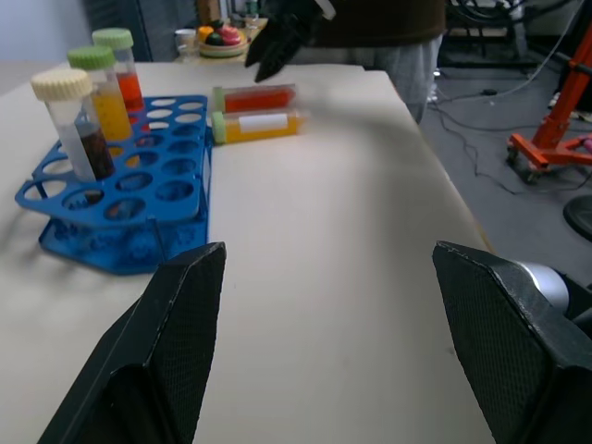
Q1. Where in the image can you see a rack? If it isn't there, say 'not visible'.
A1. x=119, y=185

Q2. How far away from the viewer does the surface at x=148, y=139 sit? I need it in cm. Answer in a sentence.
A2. I'd estimate 34.3 cm.

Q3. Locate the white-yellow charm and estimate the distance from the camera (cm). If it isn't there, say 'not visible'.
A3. not visible

